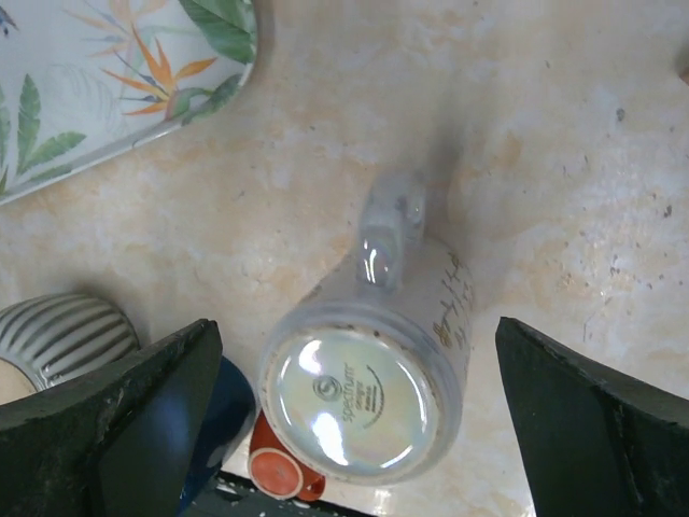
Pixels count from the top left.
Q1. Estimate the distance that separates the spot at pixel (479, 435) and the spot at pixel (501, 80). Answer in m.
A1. About 0.221 meters.

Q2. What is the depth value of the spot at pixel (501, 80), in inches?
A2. About 9.4 inches.

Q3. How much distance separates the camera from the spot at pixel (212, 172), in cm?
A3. About 30.7 centimeters.

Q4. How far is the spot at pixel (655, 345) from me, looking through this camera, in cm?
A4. About 25.4 centimeters.

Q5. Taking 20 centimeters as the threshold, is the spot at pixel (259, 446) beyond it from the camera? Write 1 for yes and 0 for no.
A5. 1

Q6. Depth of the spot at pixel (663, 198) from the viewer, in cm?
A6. About 23.2 centimeters.

